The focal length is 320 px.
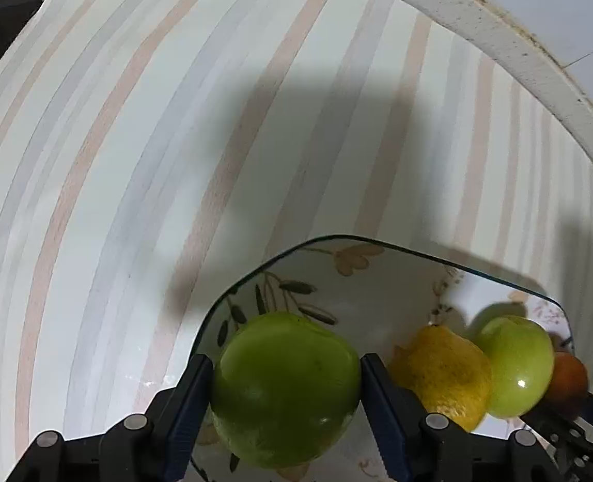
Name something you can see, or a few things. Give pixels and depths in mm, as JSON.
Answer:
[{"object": "floral plate", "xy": [364, 286], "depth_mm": 151}, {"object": "green apple", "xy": [284, 389], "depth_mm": 91}, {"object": "yellow lemon", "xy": [444, 382], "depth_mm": 107}]

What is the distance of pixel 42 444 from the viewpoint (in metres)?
0.052

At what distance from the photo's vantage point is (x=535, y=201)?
0.200 m

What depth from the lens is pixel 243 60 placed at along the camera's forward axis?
6.54 inches

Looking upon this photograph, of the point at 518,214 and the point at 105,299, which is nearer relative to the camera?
the point at 105,299

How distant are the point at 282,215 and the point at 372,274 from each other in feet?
0.176

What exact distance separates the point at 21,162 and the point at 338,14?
0.229m

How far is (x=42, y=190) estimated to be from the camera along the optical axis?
0.138 meters

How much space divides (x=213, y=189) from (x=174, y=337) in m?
0.078

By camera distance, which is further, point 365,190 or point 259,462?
point 365,190

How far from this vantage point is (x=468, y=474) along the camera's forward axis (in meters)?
0.050

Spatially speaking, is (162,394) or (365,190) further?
(365,190)

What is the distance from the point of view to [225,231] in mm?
156

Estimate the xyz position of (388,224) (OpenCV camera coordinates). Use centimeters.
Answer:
(5.1, -1.0, 17.2)

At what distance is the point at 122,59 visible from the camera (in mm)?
153

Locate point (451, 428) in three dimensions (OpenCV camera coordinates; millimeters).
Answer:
(44, 50, 69)

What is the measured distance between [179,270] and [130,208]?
4.2 cm

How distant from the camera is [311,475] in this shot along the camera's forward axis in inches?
5.53
